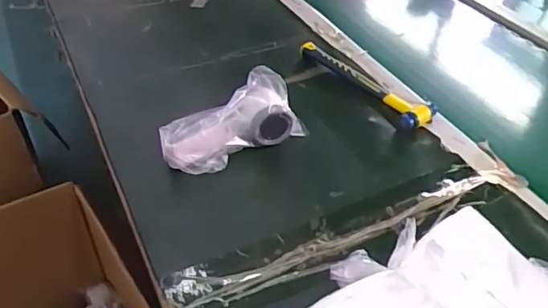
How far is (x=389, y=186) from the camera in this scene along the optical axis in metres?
0.62

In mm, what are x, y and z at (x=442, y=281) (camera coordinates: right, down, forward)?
(143, 108, 434)

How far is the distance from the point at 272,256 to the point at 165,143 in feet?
0.61

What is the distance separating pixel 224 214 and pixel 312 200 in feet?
0.34

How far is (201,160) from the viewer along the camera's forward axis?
62.2 centimetres

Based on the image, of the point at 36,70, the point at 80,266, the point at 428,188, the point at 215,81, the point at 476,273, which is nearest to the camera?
the point at 476,273

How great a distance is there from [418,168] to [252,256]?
0.803 ft

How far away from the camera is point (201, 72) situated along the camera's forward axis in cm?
79.6

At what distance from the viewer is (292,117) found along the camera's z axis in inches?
25.82

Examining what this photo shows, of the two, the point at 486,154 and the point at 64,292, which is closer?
the point at 486,154

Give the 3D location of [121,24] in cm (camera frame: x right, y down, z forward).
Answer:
(-27.2, -23.2, 91.0)

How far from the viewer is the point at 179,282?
50.8cm

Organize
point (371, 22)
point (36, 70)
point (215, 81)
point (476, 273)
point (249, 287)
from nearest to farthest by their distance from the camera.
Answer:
point (476, 273) < point (249, 287) < point (215, 81) < point (36, 70) < point (371, 22)

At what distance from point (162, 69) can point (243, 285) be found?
1.373ft

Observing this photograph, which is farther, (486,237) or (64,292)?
(64,292)

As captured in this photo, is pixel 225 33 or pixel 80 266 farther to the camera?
pixel 80 266

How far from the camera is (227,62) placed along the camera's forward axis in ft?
2.68

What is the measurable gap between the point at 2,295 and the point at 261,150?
82.5cm

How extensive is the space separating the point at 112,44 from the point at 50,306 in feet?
2.20

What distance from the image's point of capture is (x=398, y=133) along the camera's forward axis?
691 mm

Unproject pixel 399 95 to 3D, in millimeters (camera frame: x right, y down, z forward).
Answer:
(185, -86, 749)

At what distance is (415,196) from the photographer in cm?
60.1

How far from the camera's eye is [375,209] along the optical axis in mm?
585
